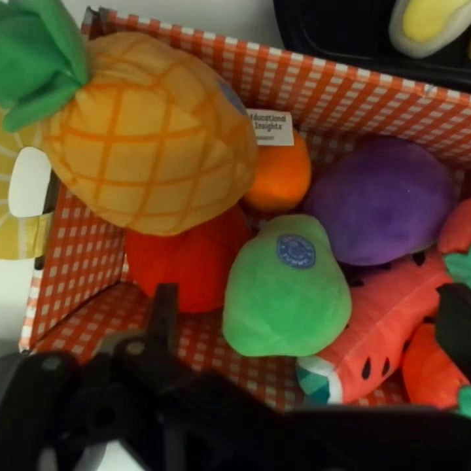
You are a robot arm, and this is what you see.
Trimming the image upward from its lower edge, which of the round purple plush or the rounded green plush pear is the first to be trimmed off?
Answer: The rounded green plush pear.
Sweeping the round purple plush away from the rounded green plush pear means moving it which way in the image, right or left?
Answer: Right.
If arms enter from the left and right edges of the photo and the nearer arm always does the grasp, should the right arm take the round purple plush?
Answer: Yes.
